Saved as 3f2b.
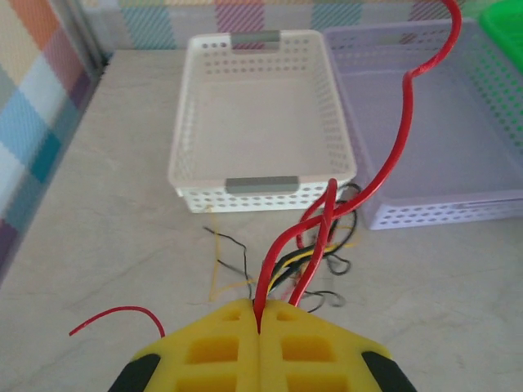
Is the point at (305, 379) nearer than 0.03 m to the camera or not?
No.
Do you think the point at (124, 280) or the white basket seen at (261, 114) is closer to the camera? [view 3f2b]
The point at (124, 280).
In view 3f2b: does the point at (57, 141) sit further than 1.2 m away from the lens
No.
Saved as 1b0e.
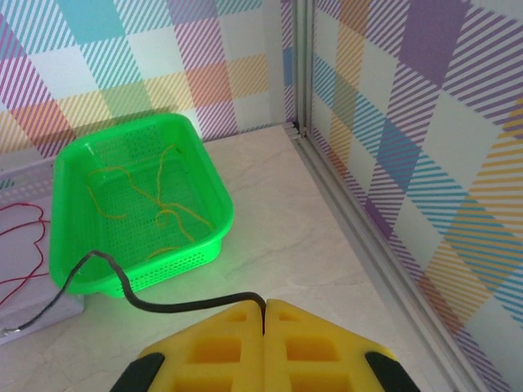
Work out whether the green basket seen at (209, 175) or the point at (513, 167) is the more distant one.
The green basket seen at (209, 175).
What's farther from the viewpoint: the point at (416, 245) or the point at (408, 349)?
The point at (416, 245).
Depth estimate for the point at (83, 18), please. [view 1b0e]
0.552 m.
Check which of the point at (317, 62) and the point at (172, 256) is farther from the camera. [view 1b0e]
The point at (317, 62).
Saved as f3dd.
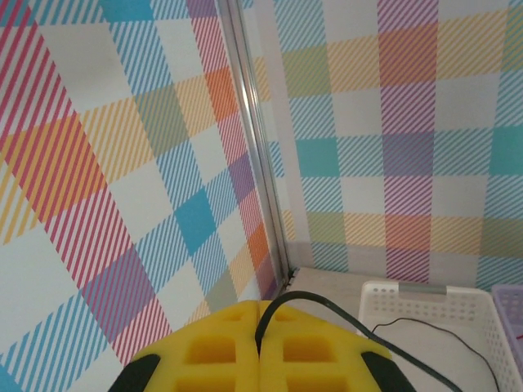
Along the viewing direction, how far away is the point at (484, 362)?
0.518 m.
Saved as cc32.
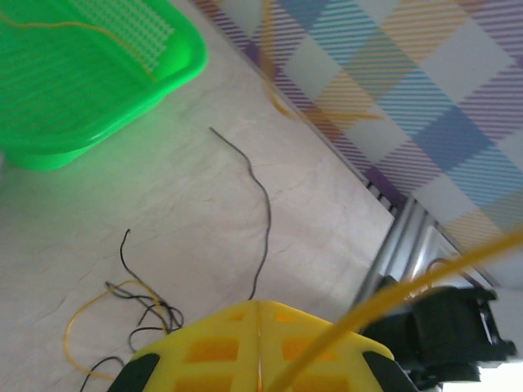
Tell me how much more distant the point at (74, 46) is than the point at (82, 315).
0.122 m.
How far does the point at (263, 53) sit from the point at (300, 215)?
0.364 m.
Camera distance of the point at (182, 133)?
0.421 m.
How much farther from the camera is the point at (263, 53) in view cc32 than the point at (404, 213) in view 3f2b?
0.275 m.
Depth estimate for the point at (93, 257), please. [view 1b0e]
0.526 m.
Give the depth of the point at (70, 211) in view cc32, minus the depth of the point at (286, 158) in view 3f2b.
-0.154 m.
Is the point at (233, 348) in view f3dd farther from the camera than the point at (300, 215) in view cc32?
No.
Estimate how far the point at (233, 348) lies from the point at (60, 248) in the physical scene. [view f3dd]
0.332 m.
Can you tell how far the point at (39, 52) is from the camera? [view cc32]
0.368 m.
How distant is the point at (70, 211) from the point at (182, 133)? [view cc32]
0.170 m.
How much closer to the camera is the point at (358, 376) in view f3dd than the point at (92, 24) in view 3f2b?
0.546 m.
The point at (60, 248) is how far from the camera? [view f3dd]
0.332 m.
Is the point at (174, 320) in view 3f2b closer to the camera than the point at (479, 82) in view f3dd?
Yes.
